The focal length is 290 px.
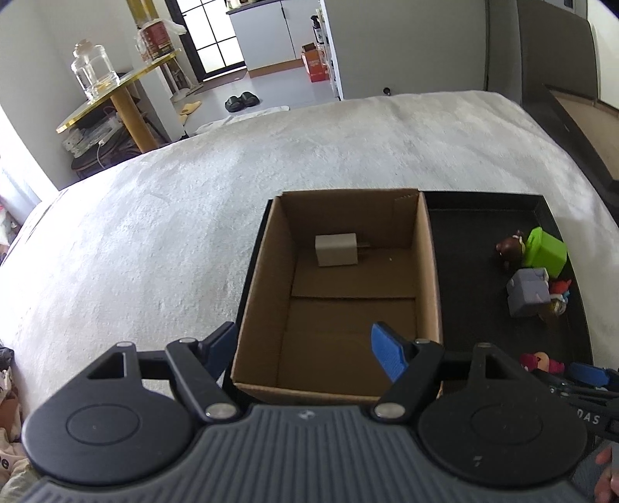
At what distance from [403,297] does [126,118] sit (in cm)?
113.7

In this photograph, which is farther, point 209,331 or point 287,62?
point 287,62

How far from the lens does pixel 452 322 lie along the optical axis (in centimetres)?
28.0

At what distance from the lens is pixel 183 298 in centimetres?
37.6

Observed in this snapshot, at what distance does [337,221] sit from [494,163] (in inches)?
13.49

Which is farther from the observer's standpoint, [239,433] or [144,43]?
[144,43]

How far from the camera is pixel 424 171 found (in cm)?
43.6

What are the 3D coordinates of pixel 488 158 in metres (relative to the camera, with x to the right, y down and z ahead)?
(0.334, -0.180, 0.424)

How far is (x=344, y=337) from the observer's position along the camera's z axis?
292 millimetres

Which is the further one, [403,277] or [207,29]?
[207,29]

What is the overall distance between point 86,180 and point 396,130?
1.032 m

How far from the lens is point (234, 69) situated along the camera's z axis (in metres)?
2.671

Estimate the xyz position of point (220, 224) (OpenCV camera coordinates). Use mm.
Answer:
(-136, -54, 451)

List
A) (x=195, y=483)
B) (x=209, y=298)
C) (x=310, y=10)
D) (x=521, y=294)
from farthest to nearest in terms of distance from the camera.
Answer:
(x=310, y=10) > (x=209, y=298) > (x=521, y=294) > (x=195, y=483)

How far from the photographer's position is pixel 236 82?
240.4 cm

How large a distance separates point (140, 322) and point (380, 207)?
1.193 feet

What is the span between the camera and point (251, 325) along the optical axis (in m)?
0.232

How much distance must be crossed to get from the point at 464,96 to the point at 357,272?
588mm

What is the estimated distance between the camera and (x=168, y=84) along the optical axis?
2432 mm

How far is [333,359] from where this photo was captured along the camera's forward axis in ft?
0.923

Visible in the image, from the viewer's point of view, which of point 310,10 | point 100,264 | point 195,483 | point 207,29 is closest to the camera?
point 195,483

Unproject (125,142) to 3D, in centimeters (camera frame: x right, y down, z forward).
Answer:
(-94.7, -60.5, 121.6)

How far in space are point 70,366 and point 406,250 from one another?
56.8 centimetres
